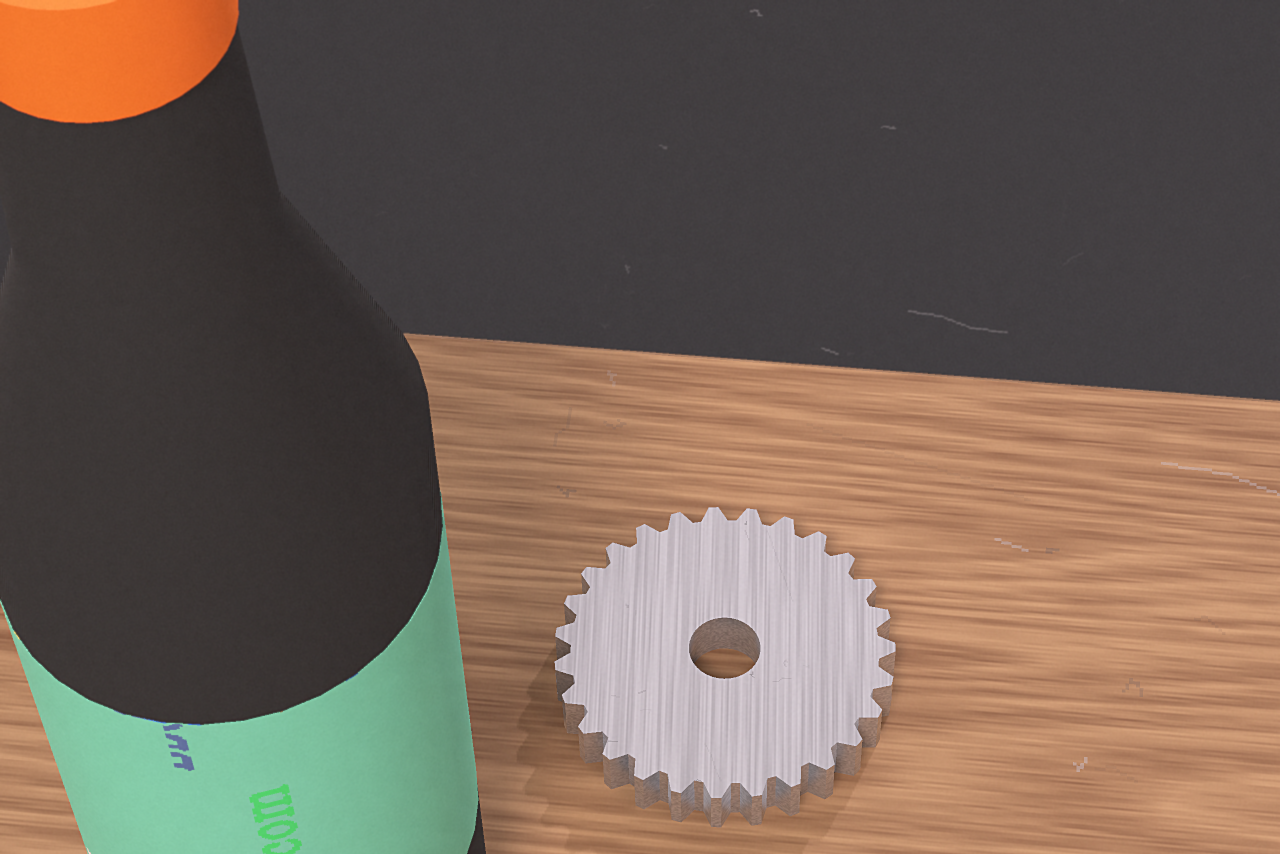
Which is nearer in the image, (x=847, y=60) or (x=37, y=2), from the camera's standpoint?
(x=37, y=2)

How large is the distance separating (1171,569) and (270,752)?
20.0 centimetres

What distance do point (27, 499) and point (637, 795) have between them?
16.8 cm

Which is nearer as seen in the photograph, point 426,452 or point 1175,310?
point 426,452

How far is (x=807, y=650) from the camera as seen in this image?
0.524 meters

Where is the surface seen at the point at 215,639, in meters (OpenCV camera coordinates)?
(-0.052, 0.026, 0.380)

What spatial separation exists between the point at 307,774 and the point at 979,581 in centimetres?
16.9

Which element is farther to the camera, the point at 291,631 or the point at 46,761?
the point at 46,761

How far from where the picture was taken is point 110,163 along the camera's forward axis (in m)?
0.331

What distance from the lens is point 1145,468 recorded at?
556 millimetres

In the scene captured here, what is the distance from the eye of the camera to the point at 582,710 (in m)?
0.520

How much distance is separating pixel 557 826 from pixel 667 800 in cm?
1.9

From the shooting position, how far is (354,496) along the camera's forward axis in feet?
1.243

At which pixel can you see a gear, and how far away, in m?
(702, 717), 0.516 m

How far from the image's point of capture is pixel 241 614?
1.238 feet

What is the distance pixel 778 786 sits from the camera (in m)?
0.512

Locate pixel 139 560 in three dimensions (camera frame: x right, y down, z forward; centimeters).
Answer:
(-6.0, 1.6, 37.2)

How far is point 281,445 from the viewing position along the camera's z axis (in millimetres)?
368
